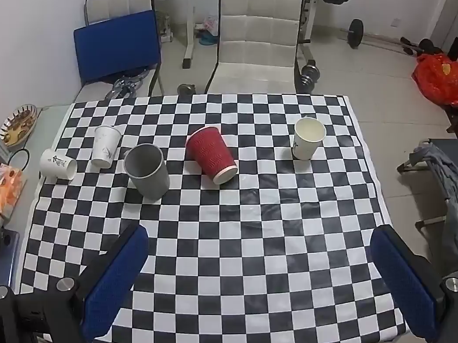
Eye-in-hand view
I need the length of the white mug at pixel column 310, row 132. Answer in inches. Format: JSON
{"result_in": 4.1}
I need the length of the red cup at pixel column 206, row 143. Answer in inches. Format: JSON
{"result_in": 5.2}
Estimate the red cup at pixel column 206, row 143's real width, not how big it looks in the image. Answer in inches. Format: JSON
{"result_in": 2.9}
the white mug at pixel column 310, row 132, width
Answer in inches. Format: JSON
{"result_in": 2.6}
distance camera the grey cup at pixel column 145, row 163
Answer in inches. Format: JSON
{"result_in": 22.4}
